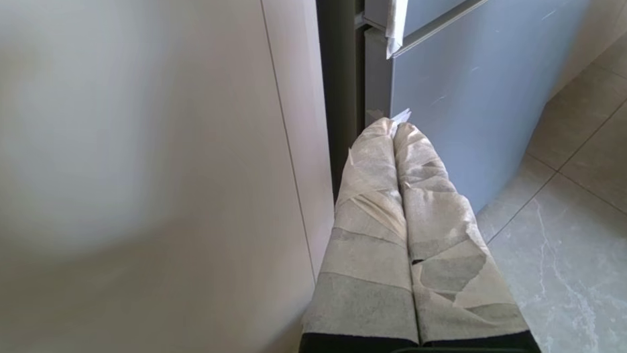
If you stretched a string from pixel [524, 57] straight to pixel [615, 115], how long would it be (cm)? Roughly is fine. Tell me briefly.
Straight-line distance, pixel [524, 57] to pixel [615, 115]: 102 centimetres.
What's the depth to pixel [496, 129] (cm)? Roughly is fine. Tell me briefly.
Pixel [496, 129] lies at roughly 89 centimetres from the camera.
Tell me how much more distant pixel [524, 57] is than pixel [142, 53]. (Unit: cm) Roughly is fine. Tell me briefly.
The depth of pixel [524, 57] exceeds that of pixel [142, 53] by 38 centimetres.
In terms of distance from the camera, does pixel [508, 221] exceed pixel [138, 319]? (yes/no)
yes
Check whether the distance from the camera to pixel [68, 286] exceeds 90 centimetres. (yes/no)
no
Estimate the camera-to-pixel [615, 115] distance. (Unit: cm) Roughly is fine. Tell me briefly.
Looking through the camera, pixel [615, 115] is about 149 centimetres away.
